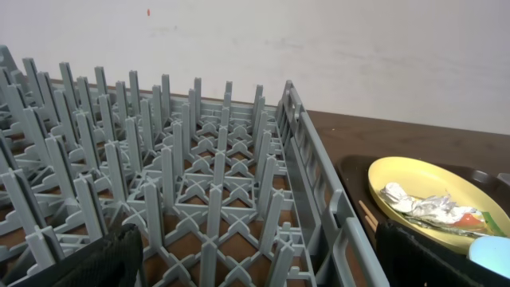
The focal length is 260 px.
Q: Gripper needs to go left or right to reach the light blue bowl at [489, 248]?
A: right
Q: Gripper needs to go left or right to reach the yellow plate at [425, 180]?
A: right
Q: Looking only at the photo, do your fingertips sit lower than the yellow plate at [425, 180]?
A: Yes
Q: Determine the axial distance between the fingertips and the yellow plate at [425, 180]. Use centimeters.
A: 28.6
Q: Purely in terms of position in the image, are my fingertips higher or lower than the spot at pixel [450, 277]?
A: Higher
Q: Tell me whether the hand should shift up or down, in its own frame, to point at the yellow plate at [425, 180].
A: down
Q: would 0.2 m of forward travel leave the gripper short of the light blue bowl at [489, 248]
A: No
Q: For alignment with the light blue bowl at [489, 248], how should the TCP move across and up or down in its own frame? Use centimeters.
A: right by 23.5, down by 13.6
